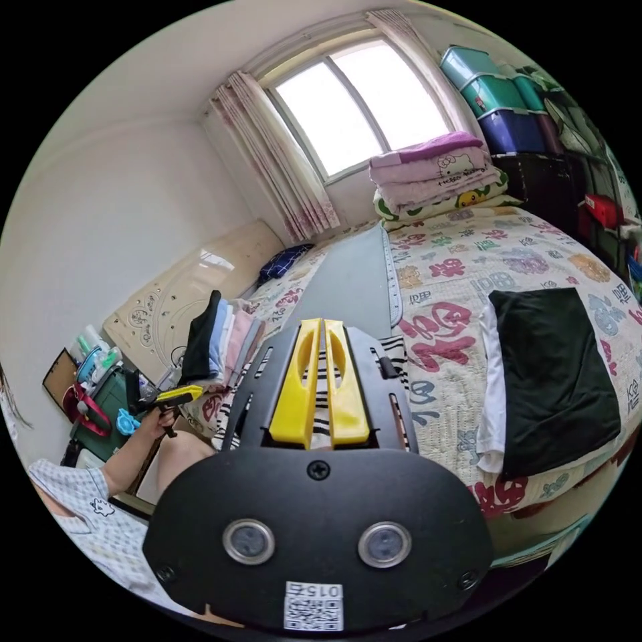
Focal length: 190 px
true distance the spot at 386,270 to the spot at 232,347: 91 centimeters.
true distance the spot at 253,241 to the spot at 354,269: 172 centimeters.
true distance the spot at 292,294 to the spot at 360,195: 152 centimeters.
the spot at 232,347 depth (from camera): 92 centimeters.
